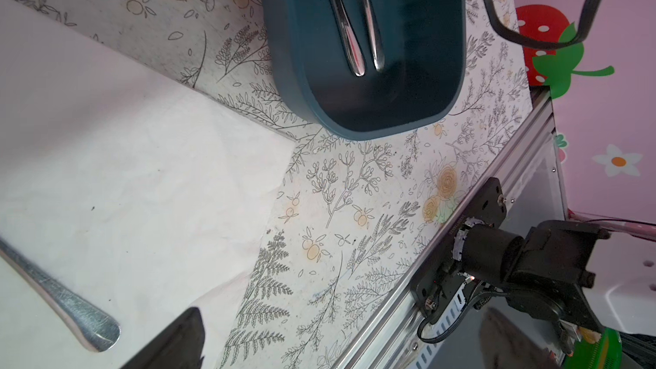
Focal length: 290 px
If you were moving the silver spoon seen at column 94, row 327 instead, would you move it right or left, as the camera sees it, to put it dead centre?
right

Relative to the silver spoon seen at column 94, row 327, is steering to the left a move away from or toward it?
toward

